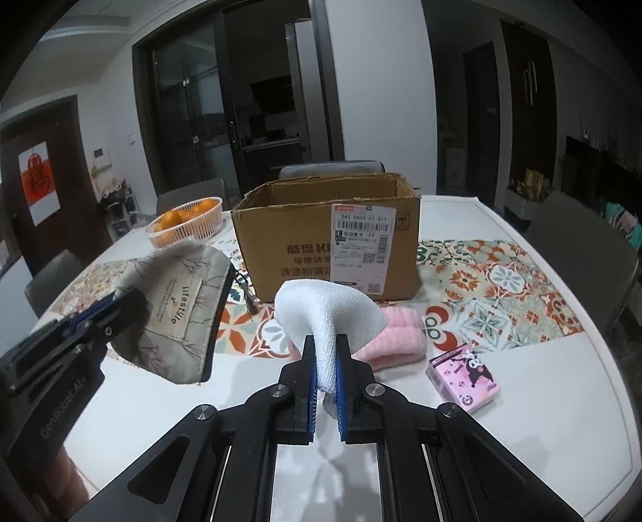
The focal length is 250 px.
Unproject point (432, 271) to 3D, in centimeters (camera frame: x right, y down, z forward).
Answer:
(18.4, -0.9, 39.5)

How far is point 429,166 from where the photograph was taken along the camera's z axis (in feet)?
4.431

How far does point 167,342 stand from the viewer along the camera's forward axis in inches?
4.68

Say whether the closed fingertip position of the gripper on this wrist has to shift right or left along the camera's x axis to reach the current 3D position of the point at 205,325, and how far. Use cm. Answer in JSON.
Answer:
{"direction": "left", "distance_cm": 7.6}

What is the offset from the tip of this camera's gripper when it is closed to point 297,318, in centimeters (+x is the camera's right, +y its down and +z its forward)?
(-1.6, -1.4, 0.6)

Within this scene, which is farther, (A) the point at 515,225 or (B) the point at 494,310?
(A) the point at 515,225

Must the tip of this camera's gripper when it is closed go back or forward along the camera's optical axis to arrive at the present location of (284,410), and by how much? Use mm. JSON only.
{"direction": "back", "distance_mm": 58}

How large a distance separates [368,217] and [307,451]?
0.842 feet

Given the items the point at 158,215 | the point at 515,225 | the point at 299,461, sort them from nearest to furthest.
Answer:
the point at 299,461, the point at 158,215, the point at 515,225

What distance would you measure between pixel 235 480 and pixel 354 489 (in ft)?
0.613

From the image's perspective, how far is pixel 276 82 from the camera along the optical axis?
268.7 cm

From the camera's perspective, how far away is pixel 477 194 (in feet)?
9.040

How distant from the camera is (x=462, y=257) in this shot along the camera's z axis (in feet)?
1.372

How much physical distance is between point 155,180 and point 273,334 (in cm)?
205.7

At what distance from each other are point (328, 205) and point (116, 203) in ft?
7.279

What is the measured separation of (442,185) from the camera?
3.109 metres

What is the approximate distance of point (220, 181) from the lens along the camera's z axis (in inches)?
32.78

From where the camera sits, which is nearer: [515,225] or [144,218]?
[144,218]

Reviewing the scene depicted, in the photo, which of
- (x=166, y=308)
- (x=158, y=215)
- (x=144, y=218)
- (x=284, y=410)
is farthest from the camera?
(x=144, y=218)

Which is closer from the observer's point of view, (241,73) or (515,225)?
(515,225)

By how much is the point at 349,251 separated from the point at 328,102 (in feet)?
4.472

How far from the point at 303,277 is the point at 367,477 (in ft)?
0.837

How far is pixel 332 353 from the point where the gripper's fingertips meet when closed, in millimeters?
25

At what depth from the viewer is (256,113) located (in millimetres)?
3031

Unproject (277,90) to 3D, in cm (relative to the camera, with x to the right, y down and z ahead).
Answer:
(-66.8, -266.6, 275.9)

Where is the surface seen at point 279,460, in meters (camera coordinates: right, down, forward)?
(-0.043, 0.174, 0.185)

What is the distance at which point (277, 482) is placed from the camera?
0.166 m
